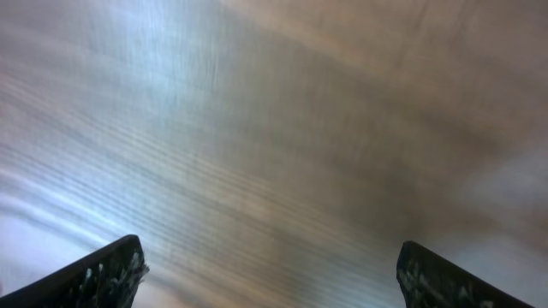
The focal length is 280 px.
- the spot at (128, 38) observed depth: 226 millimetres
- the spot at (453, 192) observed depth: 253 millimetres
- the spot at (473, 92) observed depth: 243 millimetres
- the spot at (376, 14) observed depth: 231 millimetres
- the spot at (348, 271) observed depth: 259 millimetres
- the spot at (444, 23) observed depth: 235 millimetres
